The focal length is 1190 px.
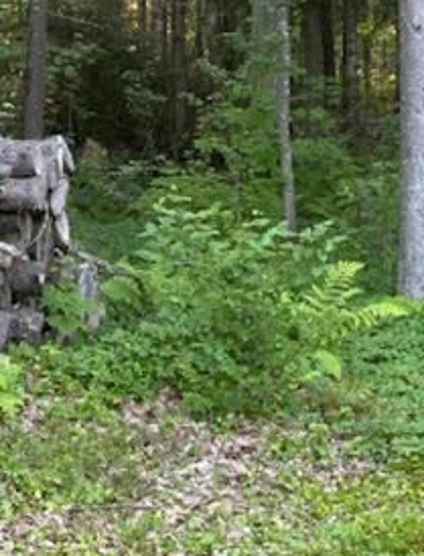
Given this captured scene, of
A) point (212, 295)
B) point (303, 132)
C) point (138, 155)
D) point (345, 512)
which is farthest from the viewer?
point (138, 155)

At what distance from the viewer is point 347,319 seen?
1025cm

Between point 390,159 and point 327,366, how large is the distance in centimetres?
658

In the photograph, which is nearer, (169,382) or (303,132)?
(169,382)

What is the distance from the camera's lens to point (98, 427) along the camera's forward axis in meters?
8.56

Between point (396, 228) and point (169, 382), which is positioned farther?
point (396, 228)

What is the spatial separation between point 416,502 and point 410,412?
5.89 ft

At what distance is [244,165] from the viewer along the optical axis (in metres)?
14.0

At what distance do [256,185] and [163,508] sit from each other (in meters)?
7.74

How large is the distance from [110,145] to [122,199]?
3.97m

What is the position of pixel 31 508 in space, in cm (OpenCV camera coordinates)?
(-105, 134, 703)

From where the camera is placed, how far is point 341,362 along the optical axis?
10.1m

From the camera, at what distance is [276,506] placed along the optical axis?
24.1ft

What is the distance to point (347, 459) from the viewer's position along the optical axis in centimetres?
834

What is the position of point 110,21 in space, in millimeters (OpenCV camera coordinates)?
(-1886, -4781, 21907)

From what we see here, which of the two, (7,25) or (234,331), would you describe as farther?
(7,25)

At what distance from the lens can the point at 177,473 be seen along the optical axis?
7.84 metres

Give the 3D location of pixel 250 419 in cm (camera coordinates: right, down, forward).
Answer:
(29, 106, 912)

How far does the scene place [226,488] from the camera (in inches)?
301

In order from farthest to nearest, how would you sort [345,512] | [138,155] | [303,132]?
[138,155]
[303,132]
[345,512]

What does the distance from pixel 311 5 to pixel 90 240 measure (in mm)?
7279

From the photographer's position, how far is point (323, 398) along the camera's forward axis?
30.6ft

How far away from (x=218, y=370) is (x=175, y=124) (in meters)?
14.0
